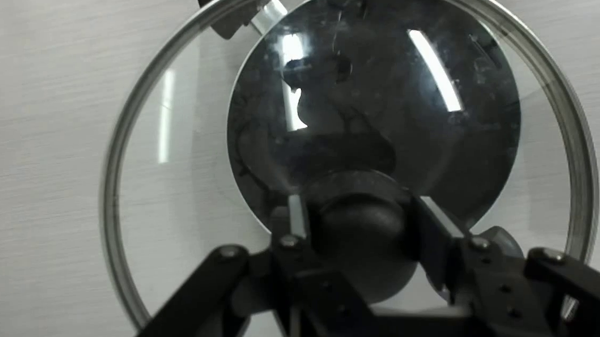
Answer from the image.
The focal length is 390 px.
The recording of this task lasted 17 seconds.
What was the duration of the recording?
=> 17 seconds
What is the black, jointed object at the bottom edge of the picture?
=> A robotic gripper
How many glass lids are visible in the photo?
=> One
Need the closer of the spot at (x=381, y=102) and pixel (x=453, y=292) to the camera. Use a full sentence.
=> Checking the spot at (x=381, y=102) against pixel (x=453, y=292), the one with less depth is pixel (x=453, y=292).
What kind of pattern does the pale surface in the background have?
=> Faint, fine streaks
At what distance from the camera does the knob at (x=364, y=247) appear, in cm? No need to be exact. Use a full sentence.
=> The camera's distance to the knob at (x=364, y=247) comes out to 15 cm.
